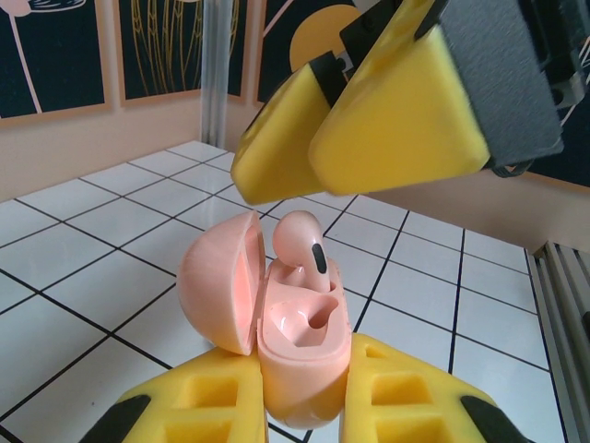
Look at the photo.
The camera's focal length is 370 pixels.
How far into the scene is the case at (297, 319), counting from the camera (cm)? 8.5 cm.
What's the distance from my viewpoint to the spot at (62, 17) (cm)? 49.2 cm.
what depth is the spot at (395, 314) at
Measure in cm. 42.4 cm.
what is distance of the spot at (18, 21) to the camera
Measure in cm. 45.0 cm.
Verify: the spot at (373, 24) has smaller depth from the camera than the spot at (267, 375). No.
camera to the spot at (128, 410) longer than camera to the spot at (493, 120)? No.
